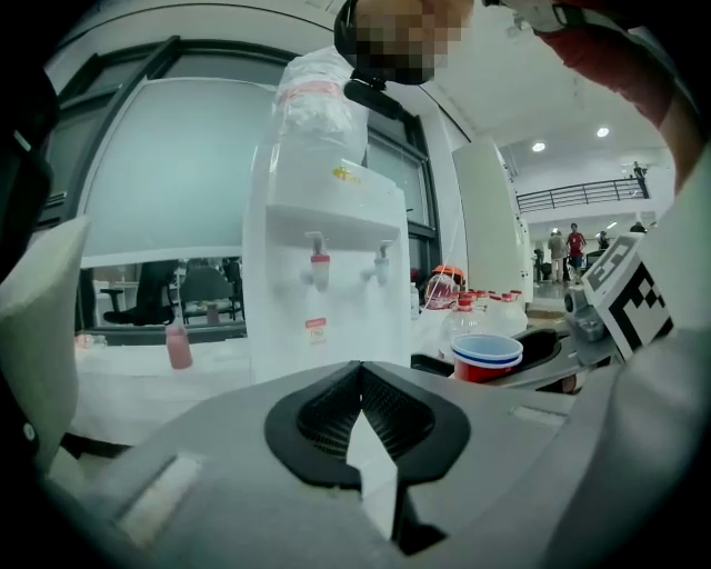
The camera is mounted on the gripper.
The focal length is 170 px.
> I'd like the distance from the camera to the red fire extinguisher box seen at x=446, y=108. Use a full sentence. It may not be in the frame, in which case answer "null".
null
